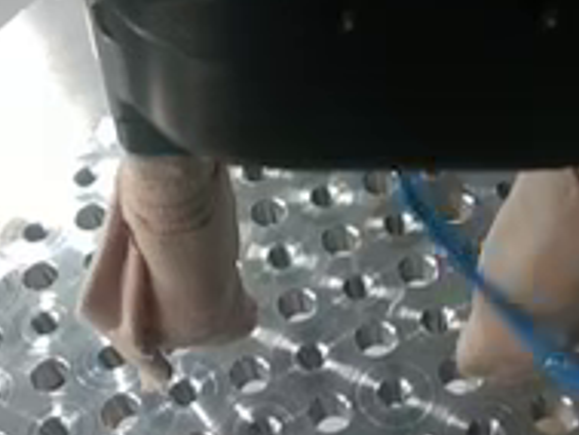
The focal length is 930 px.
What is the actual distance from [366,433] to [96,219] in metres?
0.09

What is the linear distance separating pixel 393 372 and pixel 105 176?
95 millimetres

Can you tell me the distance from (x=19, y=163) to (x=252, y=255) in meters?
0.07

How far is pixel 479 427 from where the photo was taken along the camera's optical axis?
7.23 inches

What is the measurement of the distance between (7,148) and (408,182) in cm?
10.9

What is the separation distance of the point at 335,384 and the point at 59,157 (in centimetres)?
10.2

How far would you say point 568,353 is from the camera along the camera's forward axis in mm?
191

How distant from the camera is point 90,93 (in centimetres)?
26.3

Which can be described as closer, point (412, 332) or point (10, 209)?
point (412, 332)

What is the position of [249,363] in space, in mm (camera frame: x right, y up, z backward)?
(-9, -32, -201)

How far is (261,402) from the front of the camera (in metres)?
0.19

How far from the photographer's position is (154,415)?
0.643 ft

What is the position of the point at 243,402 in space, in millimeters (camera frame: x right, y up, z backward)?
(-10, -39, -195)

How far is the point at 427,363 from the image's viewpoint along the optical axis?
194 mm

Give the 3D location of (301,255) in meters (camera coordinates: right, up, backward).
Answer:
(0.003, -0.009, -0.217)

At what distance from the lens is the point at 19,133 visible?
0.26 m

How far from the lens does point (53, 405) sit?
0.660ft

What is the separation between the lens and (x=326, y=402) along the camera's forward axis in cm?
19.2

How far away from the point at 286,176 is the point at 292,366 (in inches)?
2.13
